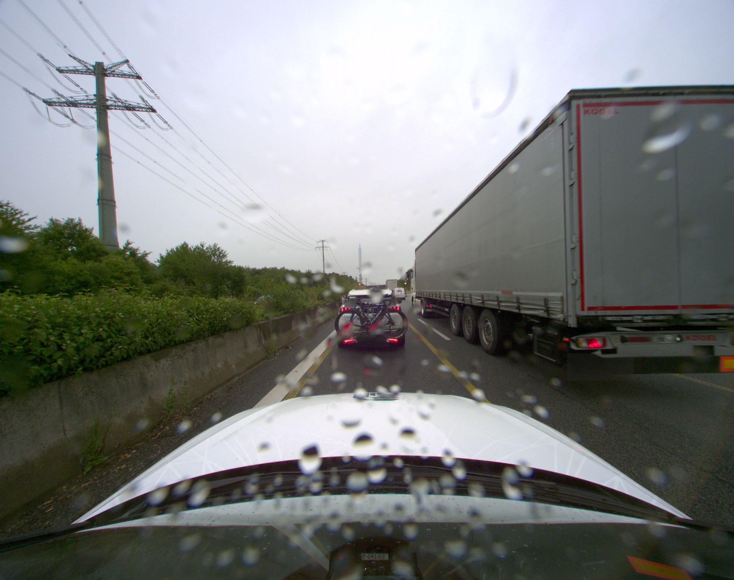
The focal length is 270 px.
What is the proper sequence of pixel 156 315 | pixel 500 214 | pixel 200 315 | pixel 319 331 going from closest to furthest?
pixel 156 315 < pixel 200 315 < pixel 500 214 < pixel 319 331

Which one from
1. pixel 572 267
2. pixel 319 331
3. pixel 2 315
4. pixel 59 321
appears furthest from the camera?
pixel 319 331

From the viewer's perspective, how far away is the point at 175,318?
3.67m

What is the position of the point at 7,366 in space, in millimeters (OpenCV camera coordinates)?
(-2686, 570, 2024)

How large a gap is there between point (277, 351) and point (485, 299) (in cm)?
510

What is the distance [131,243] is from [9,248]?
1981 centimetres

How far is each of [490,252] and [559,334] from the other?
8.64 ft

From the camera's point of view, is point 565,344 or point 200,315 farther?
point 200,315

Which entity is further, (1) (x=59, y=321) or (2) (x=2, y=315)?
(1) (x=59, y=321)

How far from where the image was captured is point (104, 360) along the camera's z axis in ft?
9.01

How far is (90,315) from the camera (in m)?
2.79

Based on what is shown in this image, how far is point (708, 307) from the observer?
321 centimetres

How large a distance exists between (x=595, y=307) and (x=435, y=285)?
8.41 metres

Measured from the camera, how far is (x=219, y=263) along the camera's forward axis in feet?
130

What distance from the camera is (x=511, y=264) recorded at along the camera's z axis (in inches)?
198

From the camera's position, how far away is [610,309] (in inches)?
126

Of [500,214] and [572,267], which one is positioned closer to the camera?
[572,267]

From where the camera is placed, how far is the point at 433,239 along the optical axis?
466 inches

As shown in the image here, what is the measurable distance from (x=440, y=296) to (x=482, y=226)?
4.58m

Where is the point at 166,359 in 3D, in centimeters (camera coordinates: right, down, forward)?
(-265, 90, 354)

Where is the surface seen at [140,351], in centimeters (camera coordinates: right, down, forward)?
(-264, 70, 312)

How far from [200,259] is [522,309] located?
1669 inches

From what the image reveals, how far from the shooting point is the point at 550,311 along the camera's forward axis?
3.92 metres
